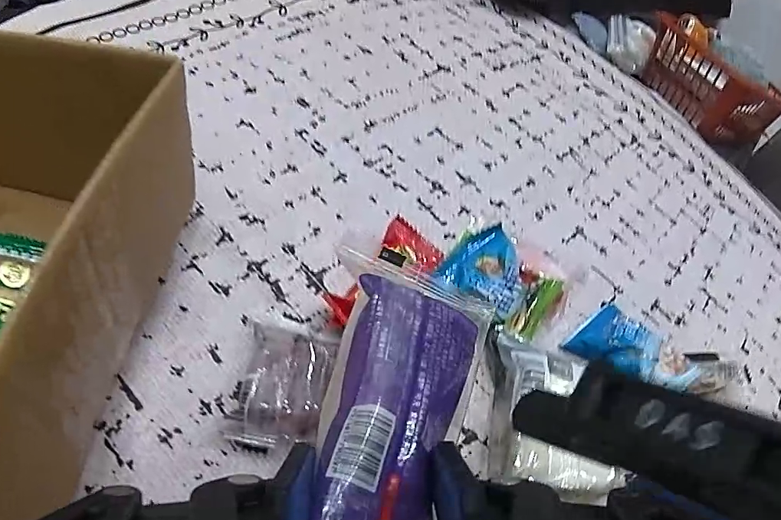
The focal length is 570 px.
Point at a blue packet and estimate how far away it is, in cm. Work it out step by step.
Position in the image: (485, 266)
Opposite edges: (457, 244), (522, 286)
Size in pixels = sqrt((522 - 457)**2 + (286 - 244)**2) = 77 px
Real size ~ 3.6 cm
Depth = focal length * real size / size in pixels = 570 * 3.6 / 77 = 26.6 cm
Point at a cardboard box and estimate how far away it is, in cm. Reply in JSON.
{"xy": [76, 135], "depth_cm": 21.3}
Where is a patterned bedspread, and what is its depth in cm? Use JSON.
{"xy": [362, 86], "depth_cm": 34.5}
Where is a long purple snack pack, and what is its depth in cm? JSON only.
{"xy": [408, 349], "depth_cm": 15.5}
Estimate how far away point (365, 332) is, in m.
0.157
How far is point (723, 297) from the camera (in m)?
0.325
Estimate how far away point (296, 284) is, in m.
0.257
